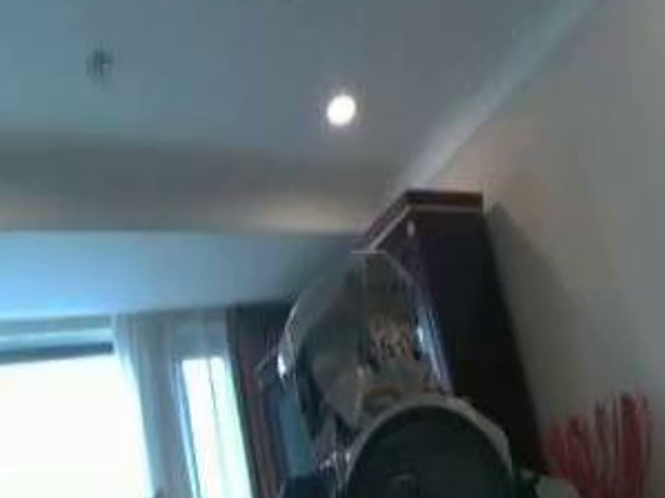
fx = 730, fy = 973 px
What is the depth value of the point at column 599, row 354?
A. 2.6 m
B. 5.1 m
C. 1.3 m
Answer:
A
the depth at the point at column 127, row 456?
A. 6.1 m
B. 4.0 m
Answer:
B
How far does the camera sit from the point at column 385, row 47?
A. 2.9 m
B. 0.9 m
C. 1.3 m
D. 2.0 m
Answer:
A
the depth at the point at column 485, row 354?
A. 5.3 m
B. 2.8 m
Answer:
B
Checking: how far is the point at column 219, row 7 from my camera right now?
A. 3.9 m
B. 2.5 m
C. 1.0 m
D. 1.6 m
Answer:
B
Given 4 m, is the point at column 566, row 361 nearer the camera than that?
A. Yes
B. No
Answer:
A
